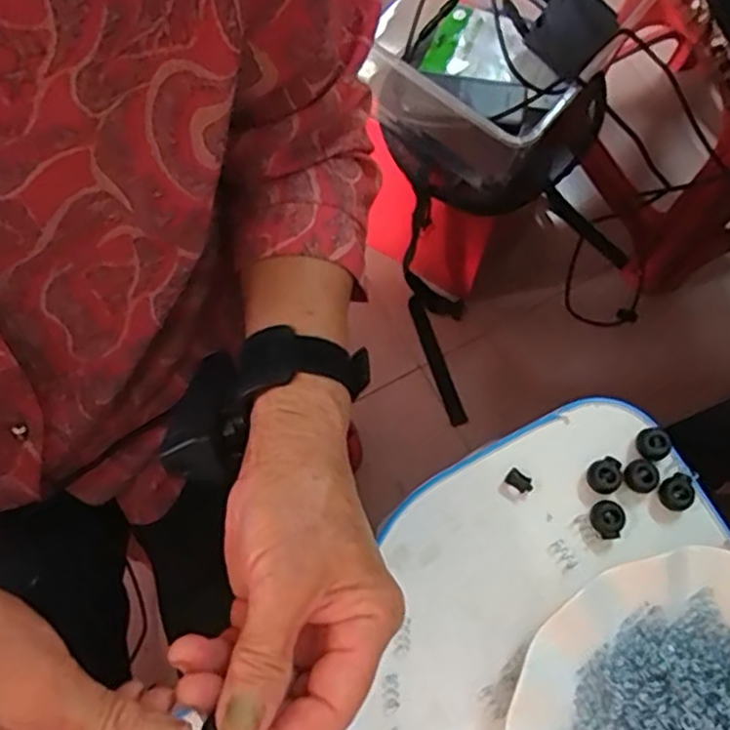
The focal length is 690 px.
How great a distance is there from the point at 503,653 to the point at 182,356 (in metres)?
0.258

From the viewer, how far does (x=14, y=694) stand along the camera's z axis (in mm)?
230

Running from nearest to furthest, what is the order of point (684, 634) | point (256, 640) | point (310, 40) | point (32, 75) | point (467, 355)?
point (32, 75) → point (256, 640) → point (310, 40) → point (684, 634) → point (467, 355)

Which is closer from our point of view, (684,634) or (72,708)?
(72,708)

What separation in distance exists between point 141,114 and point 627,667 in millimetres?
337

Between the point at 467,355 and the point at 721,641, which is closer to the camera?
the point at 721,641

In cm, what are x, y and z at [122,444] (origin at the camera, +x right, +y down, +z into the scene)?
(-16.8, 5.5, 47.7)

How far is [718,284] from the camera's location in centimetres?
114.7

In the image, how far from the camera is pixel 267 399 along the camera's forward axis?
0.321 meters

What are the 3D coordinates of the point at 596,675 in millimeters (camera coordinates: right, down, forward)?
(114, 152, 338)

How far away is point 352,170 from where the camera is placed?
0.388 meters

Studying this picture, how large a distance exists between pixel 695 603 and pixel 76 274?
350 millimetres

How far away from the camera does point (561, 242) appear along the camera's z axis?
1.147 m

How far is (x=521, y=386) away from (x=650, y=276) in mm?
257

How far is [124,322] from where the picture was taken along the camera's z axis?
1.224 feet

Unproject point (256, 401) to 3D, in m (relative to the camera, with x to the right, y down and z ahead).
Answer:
(-0.052, 0.017, 0.328)

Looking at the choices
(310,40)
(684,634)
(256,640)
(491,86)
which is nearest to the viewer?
(256,640)

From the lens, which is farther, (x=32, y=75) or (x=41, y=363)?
(x=41, y=363)

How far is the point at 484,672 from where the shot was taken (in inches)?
13.87

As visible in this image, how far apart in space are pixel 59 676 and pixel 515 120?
70.6 centimetres

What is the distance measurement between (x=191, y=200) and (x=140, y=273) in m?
0.067

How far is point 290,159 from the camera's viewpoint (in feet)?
1.233

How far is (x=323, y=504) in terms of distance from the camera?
0.910ft
